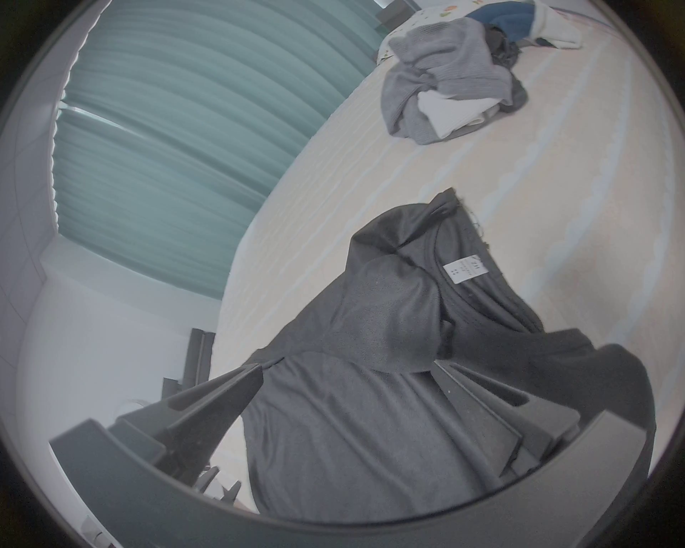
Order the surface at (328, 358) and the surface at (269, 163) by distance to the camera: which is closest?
the surface at (328, 358)
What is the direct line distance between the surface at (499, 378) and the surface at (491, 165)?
7.9 inches
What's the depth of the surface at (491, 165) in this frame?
5.7 inches
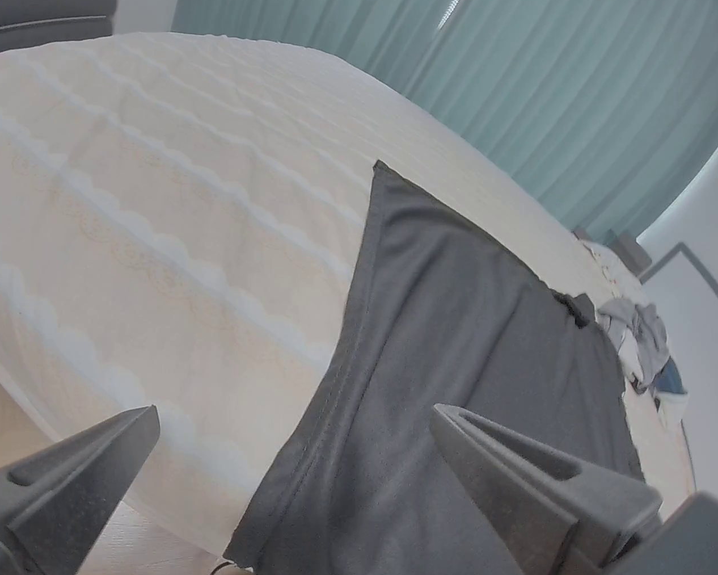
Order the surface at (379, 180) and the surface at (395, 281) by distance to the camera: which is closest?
the surface at (395, 281)
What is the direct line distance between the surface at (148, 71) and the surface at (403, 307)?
16.0 inches
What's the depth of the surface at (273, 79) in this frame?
17.4 inches
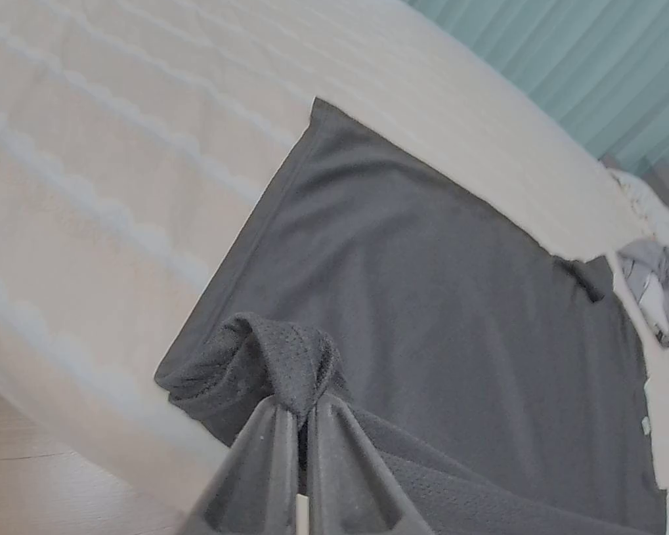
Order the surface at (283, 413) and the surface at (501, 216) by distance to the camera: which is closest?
the surface at (283, 413)
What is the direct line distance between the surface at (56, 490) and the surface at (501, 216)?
28.5 inches
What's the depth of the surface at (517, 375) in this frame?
10.9 inches
